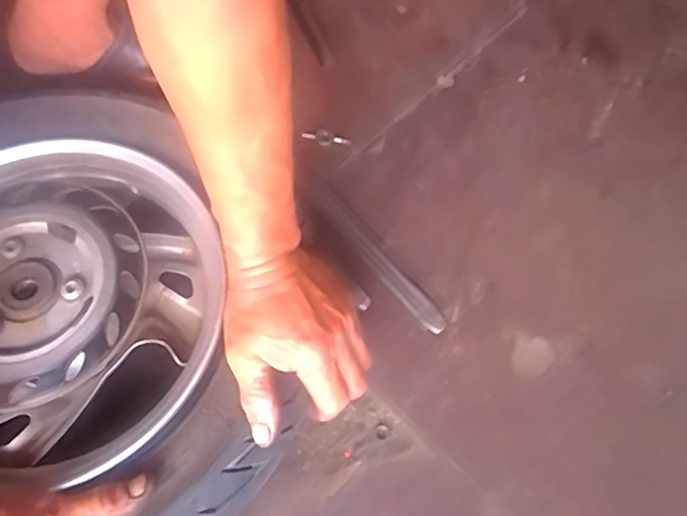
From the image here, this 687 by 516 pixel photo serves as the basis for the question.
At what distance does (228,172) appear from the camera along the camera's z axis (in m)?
0.30

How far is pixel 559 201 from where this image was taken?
1.682 ft

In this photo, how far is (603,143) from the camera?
546 mm

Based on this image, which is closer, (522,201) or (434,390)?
(434,390)

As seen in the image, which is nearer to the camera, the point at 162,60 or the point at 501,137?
the point at 162,60

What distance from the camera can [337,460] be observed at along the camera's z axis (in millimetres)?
408

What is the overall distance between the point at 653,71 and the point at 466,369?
40.4cm

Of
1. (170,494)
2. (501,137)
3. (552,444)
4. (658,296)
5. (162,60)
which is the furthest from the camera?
(501,137)

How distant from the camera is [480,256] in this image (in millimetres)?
483

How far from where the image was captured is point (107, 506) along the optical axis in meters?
0.32

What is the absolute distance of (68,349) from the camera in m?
0.35

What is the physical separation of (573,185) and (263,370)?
0.36 metres

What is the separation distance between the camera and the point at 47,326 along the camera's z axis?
1.184ft

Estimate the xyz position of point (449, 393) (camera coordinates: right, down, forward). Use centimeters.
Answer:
(8.6, 11.0, 43.1)

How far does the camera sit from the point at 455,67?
59.3cm

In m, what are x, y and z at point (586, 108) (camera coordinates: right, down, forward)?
(0.255, -0.156, 0.556)

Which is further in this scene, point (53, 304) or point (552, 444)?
point (552, 444)

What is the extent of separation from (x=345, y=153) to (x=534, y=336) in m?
0.25

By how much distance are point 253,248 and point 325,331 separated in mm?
72

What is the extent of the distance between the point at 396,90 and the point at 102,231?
13.78 inches

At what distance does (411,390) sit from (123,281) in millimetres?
237

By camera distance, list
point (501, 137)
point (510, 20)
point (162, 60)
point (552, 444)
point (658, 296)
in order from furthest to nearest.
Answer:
point (510, 20)
point (501, 137)
point (658, 296)
point (552, 444)
point (162, 60)

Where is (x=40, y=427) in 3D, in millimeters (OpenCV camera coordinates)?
(-222, 124, 389)
